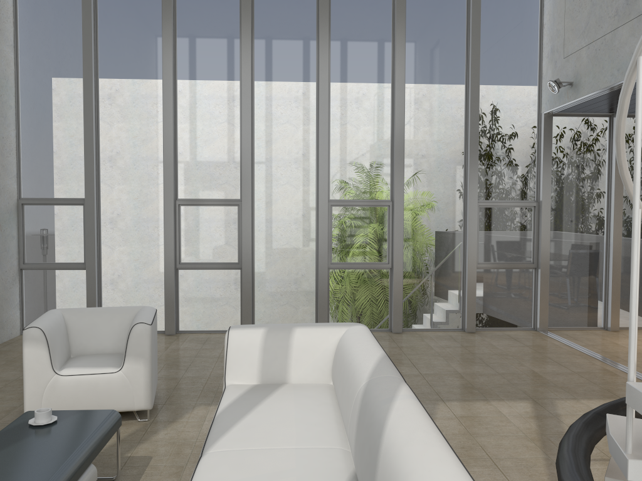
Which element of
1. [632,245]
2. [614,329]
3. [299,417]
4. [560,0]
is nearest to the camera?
[632,245]

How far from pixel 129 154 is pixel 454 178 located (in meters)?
3.94

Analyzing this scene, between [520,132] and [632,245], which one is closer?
[632,245]

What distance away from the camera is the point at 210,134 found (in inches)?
262

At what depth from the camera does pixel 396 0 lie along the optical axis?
260 inches

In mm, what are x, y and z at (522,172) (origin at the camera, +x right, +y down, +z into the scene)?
(2501, -844, 6899)

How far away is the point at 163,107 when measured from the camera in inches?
256

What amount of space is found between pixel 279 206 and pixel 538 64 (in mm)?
3634

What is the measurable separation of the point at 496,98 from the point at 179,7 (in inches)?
156

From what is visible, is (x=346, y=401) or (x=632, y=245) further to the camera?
(x=346, y=401)

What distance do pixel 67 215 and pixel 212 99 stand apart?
221cm

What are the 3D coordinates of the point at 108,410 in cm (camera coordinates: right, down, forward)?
(-114, 91, 298)

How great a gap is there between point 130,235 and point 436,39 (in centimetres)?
440

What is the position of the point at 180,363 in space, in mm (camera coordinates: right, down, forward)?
(-1354, 1191, 5374)

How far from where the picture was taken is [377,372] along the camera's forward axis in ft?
8.53

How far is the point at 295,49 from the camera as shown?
6.67m

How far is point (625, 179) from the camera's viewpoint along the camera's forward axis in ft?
6.26

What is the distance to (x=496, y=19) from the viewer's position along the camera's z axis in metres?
6.79

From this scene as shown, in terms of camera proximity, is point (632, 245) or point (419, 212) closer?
point (632, 245)

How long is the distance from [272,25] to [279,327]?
4351mm

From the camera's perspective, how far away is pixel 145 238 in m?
6.68

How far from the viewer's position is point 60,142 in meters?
6.57

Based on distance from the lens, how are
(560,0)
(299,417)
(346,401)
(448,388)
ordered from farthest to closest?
(560,0), (448,388), (299,417), (346,401)
